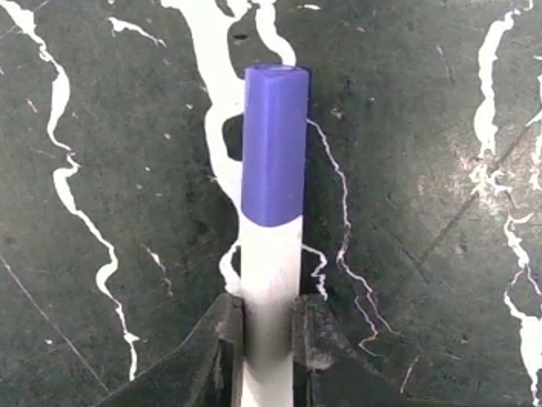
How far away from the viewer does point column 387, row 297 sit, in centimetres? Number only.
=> 14.8
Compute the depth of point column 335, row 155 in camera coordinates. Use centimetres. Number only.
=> 13.8
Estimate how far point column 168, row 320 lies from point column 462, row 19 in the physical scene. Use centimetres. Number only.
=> 9.2
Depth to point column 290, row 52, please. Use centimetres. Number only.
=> 13.2
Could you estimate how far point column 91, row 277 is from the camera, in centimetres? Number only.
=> 15.5
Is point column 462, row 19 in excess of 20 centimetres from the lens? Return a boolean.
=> False
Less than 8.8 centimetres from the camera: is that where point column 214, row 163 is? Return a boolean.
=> False
